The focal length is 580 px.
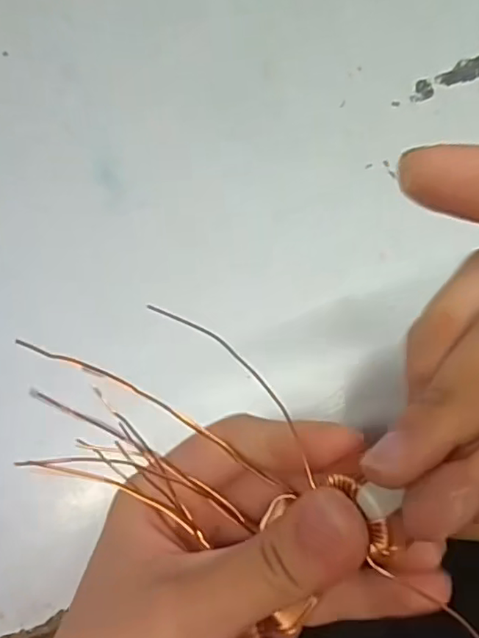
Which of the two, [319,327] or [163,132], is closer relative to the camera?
[319,327]

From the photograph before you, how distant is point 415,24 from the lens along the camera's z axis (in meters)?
0.247

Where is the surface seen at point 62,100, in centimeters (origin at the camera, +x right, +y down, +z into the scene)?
(-7.2, -8.5, 25.1)

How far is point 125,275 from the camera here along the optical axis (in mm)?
232

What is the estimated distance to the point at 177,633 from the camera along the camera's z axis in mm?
129

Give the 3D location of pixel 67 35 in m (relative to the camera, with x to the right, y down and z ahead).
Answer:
(-0.070, -0.112, 0.256)

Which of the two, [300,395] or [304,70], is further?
[304,70]

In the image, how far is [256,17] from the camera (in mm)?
253

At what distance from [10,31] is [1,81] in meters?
0.021

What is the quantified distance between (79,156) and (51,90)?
31 mm

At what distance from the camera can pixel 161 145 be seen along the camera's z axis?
0.242 meters

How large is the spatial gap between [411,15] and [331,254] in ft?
0.321

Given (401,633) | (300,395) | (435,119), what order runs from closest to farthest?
(300,395), (435,119), (401,633)

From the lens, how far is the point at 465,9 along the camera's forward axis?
246 millimetres

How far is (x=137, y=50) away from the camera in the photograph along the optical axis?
0.832 feet

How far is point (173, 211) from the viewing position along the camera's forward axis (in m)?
0.235

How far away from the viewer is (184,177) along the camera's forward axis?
0.784ft

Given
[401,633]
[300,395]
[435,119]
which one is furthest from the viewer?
[401,633]

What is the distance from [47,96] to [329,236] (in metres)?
0.128

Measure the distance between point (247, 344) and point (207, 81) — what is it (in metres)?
0.107

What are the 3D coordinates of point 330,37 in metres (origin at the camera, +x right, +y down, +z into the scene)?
(0.035, -0.106, 0.248)

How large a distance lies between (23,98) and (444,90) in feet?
0.544

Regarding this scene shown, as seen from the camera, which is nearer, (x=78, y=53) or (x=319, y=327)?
(x=319, y=327)
